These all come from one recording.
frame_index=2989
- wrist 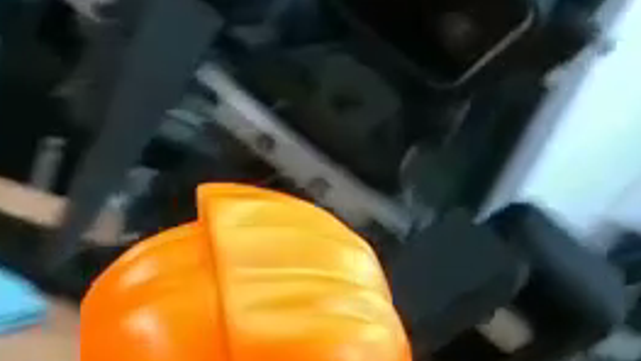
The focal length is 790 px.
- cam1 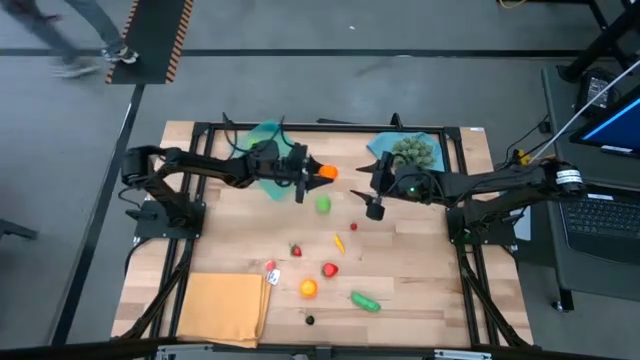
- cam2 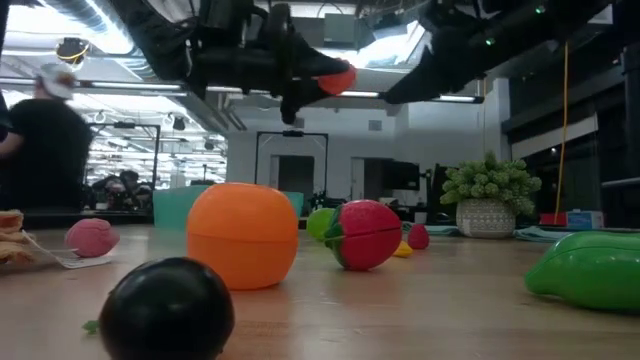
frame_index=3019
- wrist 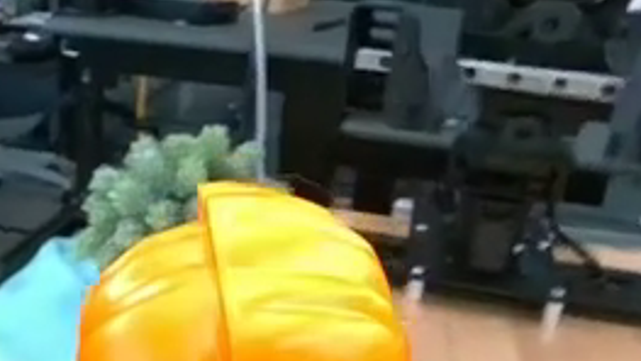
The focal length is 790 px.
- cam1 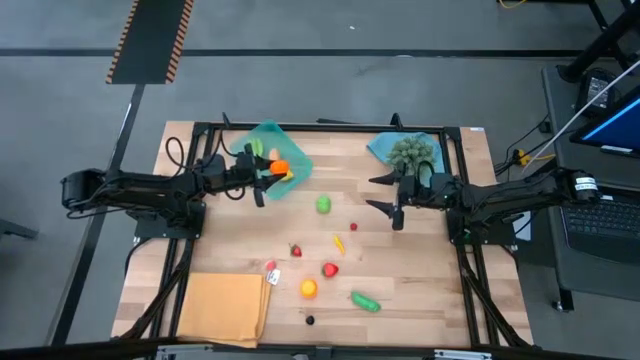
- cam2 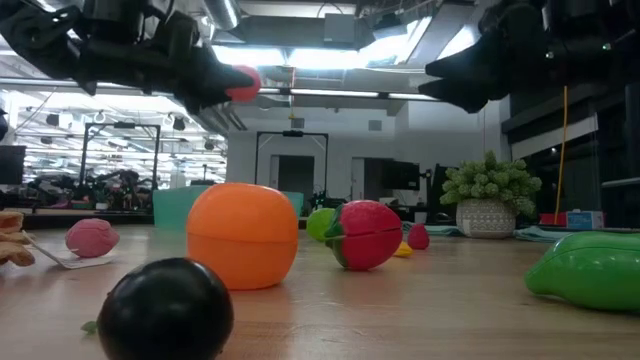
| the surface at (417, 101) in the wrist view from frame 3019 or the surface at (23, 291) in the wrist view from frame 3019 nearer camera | The surface at (417, 101) in the wrist view from frame 3019. |
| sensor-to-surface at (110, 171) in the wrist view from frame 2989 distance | 19.2cm. |
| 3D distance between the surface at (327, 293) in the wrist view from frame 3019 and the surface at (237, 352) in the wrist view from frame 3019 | 1.3cm. |
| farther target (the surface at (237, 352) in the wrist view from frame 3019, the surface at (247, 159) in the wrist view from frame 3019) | The surface at (247, 159) in the wrist view from frame 3019. |
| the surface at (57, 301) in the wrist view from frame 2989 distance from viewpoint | 52.6cm. |
